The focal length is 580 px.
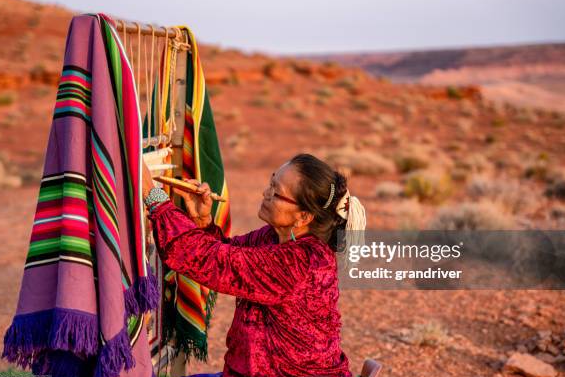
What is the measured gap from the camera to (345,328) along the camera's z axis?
5.82m

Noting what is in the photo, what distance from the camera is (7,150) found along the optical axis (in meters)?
17.7

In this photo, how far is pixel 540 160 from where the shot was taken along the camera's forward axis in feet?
56.2

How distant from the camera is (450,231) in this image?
8428mm

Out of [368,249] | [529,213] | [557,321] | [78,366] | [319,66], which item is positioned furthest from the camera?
[319,66]

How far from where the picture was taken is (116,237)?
2.00 meters

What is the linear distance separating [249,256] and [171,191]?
2.92 ft

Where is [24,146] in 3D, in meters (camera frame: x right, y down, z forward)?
(-8.37, -1.36, 18.78)

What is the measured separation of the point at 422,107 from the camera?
1296 inches

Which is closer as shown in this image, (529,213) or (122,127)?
(122,127)

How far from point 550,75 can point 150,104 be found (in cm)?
7739

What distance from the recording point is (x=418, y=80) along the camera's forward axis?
74.4m

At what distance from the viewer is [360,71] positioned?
44811mm

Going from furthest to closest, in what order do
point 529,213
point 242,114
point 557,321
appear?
point 242,114, point 529,213, point 557,321

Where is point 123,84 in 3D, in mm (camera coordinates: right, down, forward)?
(-574, -375, 2092)

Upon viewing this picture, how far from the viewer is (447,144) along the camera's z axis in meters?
22.5

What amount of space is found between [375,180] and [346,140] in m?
6.35

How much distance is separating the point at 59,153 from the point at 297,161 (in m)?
0.89

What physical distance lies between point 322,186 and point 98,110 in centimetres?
90

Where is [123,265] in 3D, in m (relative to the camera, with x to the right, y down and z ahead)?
(-0.58, 0.28, 2.11)

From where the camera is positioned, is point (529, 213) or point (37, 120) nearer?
point (529, 213)

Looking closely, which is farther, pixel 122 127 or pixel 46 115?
pixel 46 115

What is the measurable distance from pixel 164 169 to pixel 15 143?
18398 mm
